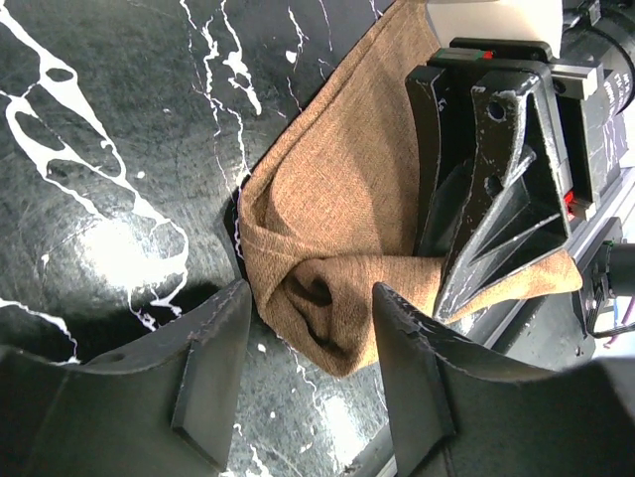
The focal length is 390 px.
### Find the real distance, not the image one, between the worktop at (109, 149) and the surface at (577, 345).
0.459 m.

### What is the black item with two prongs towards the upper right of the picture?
It is another robot gripper, with black jaws.

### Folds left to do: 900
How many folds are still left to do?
There are 900 folds left to do.

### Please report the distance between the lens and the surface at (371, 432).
0.205 m.

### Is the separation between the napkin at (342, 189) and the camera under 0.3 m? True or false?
True.

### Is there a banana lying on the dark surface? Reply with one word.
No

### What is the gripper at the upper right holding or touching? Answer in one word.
Cloth

